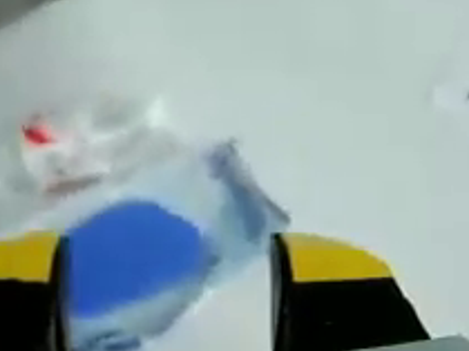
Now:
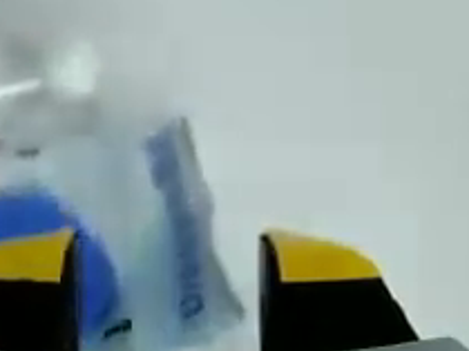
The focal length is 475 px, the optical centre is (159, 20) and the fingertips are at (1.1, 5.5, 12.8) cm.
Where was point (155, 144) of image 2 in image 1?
[213, 156]
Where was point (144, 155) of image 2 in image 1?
[206, 164]
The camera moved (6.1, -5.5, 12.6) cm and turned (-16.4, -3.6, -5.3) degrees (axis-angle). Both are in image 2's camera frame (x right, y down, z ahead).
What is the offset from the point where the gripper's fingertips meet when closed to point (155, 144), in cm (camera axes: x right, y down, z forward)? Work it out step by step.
Match in image 1: (213, 156)
Lens distortion: small
With the camera's turn undone = (213, 156) rotated by (16.4, 3.6, 5.3) degrees = (235, 23)
Disparity in y = 23 - 144 = -121 px
Pixels from centre = 23 - 20 = 3 px
Depth = (focal length · move down - pixels from centre · move ahead) / disparity = (475 · (-5.5) - 3 · 12.6) / (-121) = (-2612.5 - 37.8) / (-121) = -2650.3 / (-121) = 21.9 cm
Right of the camera ≈ -0.2 cm
Down from the camera ≈ 5.9 cm
From the fingertips = (right, down, depth) - fingertips = (-0.2, 5.9, 21.9) - (1.1, 5.5, 12.8) = (-1.3, 0.4, 9.1) cm
Would closing now pinch that exact spot? no
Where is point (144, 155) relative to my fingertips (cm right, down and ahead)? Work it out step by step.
Match in image 1: (206, 164)
Lens distortion: small
With the camera's turn undone = (206, 164) rotated by (16.4, 3.6, 5.3) degrees = (227, 29)
Disparity in y = 29 - 155 = -126 px
Pixels from centre = 29 - 20 = 9 px
Depth = (focal length · move down - pixels from centre · move ahead) / disparity = (475 · (-5.5) - 9 · 12.6) / (-126) = (-2612.5 - 113.4) / (-126) = -2725.9 / (-126) = 21.6 cm
Right of the camera ≈ -0.7 cm
Down from the camera ≈ 6.3 cm
From the fingertips = (right, down, depth) - fingertips = (-0.7, 6.3, 21.6) - (1.1, 5.5, 12.8) = (-1.8, 0.8, 8.8) cm
Would closing now pinch that exact spot? no
